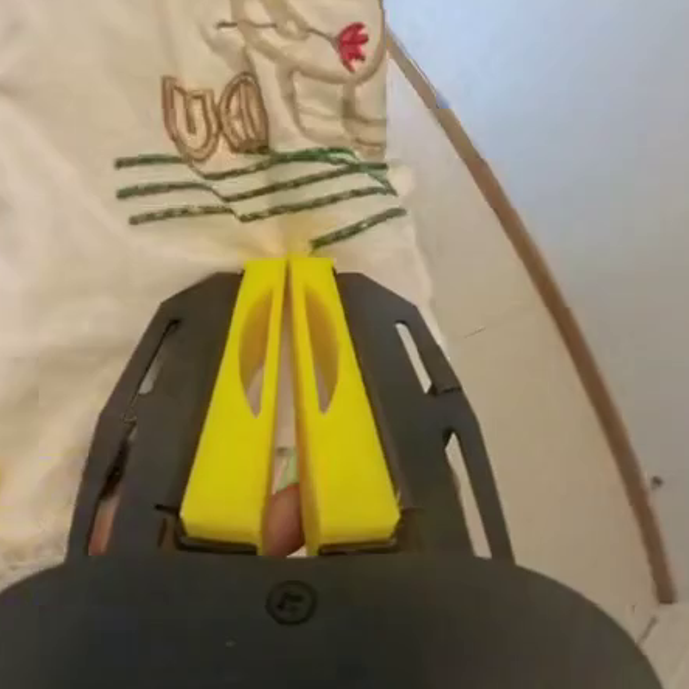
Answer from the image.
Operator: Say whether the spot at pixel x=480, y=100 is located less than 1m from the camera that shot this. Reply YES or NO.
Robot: NO
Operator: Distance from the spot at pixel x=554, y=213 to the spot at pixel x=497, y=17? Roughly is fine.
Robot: I'd say 1.0m.
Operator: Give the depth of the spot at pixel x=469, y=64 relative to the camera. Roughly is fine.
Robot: That's 1.9m.
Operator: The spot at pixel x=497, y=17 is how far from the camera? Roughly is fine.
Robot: That's 1.6m.
